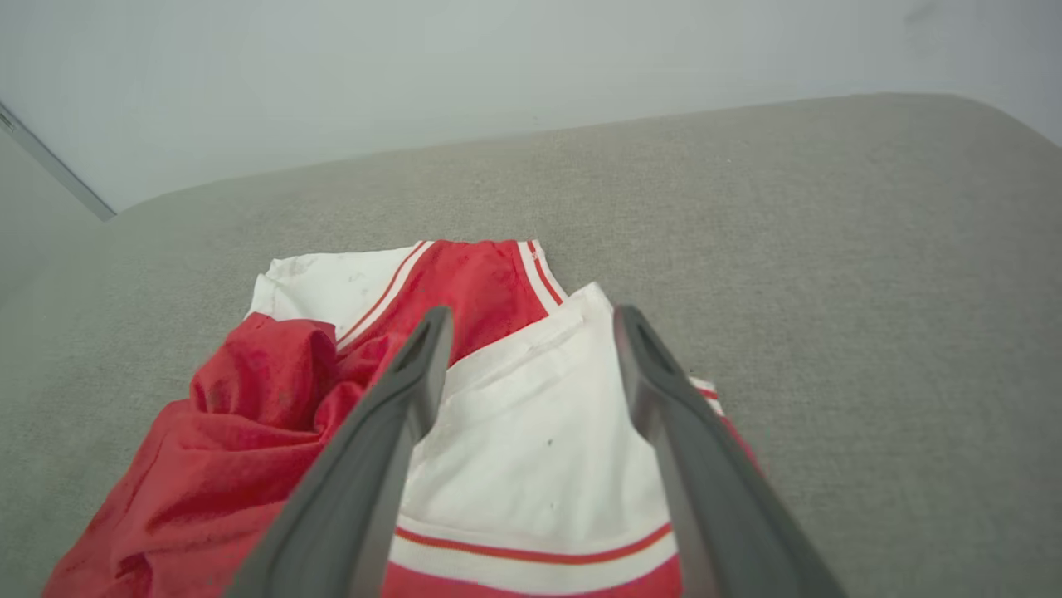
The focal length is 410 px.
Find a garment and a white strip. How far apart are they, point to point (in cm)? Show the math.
Garment: at (533, 517), depth ≈ 16.7 cm
White strip: at (415, 258), depth ≈ 29.0 cm
Difference across the image ≈ 14.5 cm
Depth difference = 29.0 − 16.7 = 12.3 cm
Total distance = √(difference across the image² + depth difference²) = √(14.5² + 12.3²) = 19.0 cm
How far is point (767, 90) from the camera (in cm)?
52.8
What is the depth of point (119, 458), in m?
0.248
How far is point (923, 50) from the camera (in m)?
0.467
